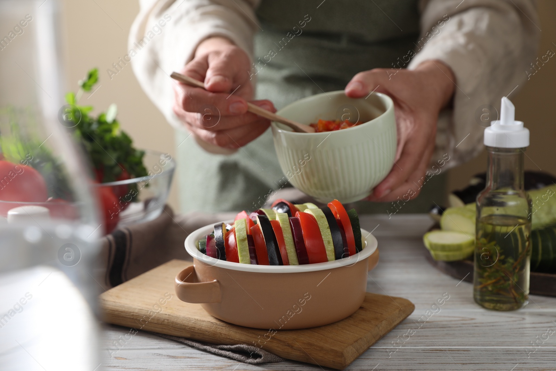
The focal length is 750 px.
<question>Work out how far the mint green ceramic bowl seen at (340,148) is from the camera's viewpoint. Roughly is fine.</question>
<answer>74cm</answer>
<question>Estimate how far from the lens the wooden spoon is. Roughly is fine.</question>
<answer>81cm</answer>
<question>Which lies at a shorter distance from the camera: pixel (453,14) or the sliced tomato seen at (343,223)?</question>
<answer>the sliced tomato seen at (343,223)</answer>
<question>Pixel (109,209) — depth? Roughly is fine.</question>
<answer>88cm</answer>
<question>depth from camera for the oil bottle seen at (503,218)
Roughly is fine.</question>
<answer>74cm</answer>
<question>I want to know how far the sliced eggplant seen at (334,232) is from the camera. Roughly is fine.</question>
<answer>66cm</answer>
<question>Which one is more in the foreground, pixel (317,252) or pixel (302,113)?</question>
<answer>pixel (317,252)</answer>
